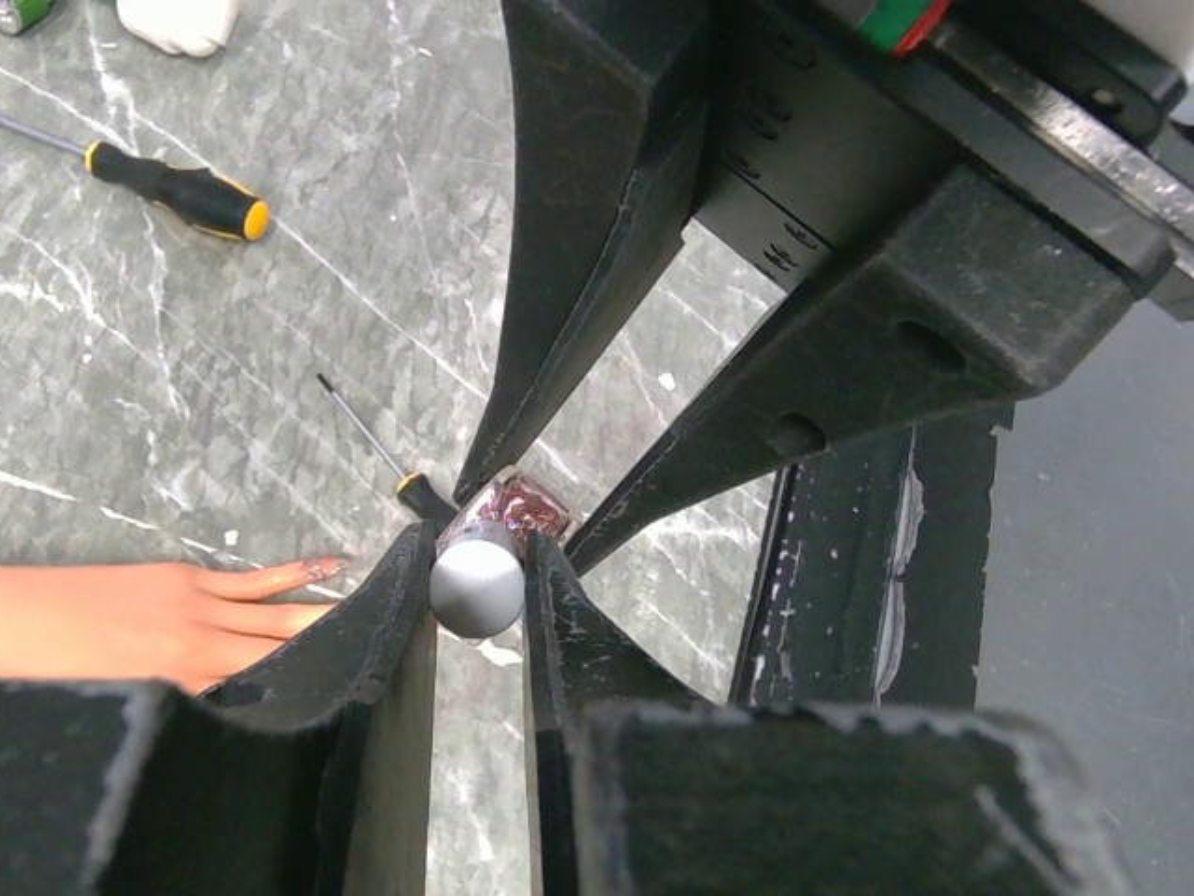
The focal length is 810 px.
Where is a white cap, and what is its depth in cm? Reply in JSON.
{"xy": [476, 574], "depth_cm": 12.5}
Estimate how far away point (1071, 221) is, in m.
0.071
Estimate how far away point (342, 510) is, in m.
0.399
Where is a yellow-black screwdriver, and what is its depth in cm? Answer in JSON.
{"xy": [202, 196], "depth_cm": 41.8}
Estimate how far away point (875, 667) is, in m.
0.409
